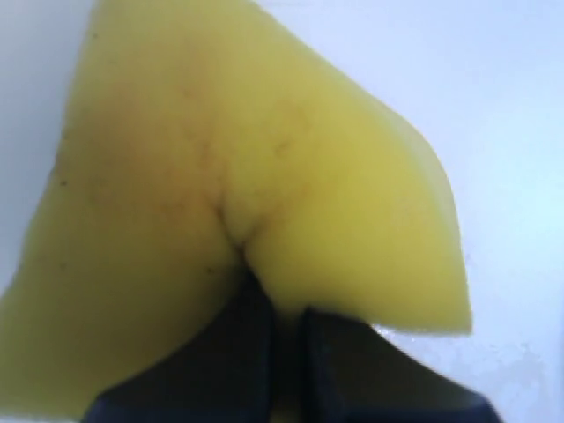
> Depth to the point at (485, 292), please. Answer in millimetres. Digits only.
149
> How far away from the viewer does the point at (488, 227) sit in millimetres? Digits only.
146
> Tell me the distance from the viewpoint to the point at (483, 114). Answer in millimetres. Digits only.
143
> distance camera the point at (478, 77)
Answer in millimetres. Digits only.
142
